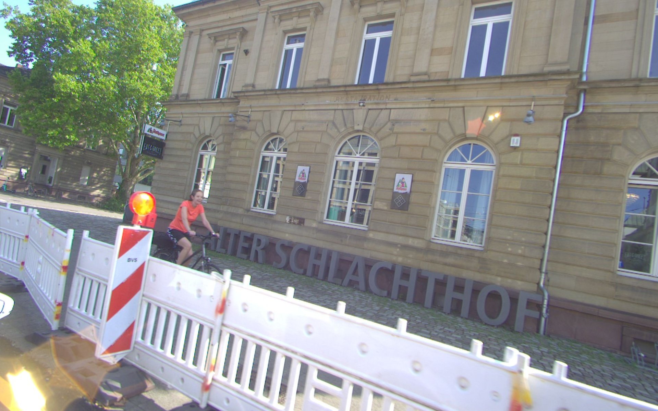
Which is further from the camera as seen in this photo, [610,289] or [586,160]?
[586,160]

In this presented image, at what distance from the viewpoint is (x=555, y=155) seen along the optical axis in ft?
25.8

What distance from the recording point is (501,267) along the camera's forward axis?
26.6 ft

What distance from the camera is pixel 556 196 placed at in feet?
26.5

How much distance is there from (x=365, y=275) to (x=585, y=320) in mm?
5102

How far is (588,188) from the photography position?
7.90 meters

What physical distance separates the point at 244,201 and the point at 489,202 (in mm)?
8084

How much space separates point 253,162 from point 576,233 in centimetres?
993

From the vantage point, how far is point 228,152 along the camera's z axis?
1377cm

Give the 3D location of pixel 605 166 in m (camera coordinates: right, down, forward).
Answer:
(6.34, -1.08, 7.80)

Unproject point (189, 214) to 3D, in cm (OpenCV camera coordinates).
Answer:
(-237, -1, 568)

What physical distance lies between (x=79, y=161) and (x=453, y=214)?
41456 millimetres

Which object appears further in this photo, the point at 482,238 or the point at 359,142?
the point at 359,142

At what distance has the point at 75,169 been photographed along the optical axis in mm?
36521

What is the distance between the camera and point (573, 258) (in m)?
7.88

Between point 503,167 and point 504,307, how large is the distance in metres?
3.25

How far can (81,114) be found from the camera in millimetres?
28946

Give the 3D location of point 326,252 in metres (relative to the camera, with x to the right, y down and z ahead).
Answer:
(-0.11, 1.06, 9.84)

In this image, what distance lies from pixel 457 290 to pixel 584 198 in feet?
11.7

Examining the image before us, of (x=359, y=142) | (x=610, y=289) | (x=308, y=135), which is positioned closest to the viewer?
(x=610, y=289)

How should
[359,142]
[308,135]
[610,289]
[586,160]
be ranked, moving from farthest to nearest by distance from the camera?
1. [308,135]
2. [359,142]
3. [586,160]
4. [610,289]

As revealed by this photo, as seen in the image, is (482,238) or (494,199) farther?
(482,238)

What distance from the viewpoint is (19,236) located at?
4853 millimetres
